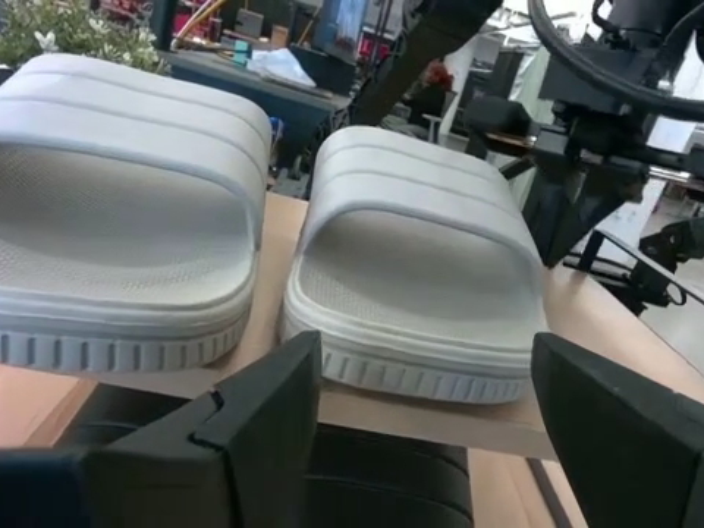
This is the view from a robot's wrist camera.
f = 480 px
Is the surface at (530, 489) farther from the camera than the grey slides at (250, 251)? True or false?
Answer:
true
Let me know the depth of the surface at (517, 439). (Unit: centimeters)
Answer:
It's roughly 15.8 centimeters from the lens.
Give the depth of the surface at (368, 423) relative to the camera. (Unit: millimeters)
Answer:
Looks like 153 millimeters.
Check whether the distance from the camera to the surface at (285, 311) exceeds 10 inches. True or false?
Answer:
false
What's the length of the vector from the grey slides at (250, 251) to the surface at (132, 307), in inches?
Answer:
Close to 1.9 inches.
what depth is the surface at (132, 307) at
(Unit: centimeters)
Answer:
12.0 centimeters, roughly.
